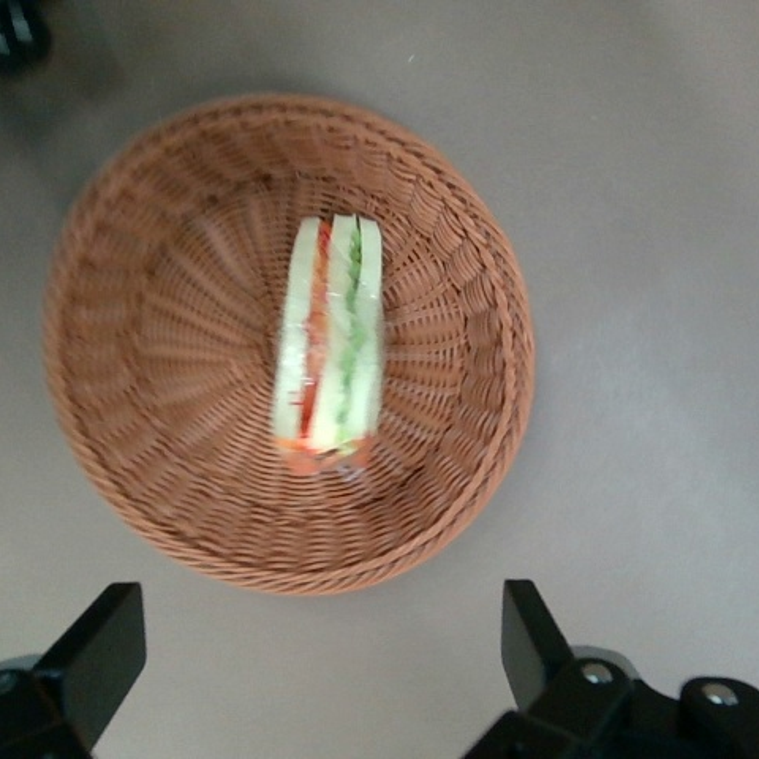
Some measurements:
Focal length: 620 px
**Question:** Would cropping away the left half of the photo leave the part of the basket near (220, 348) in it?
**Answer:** No.

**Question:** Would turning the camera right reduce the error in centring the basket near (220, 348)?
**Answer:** No.

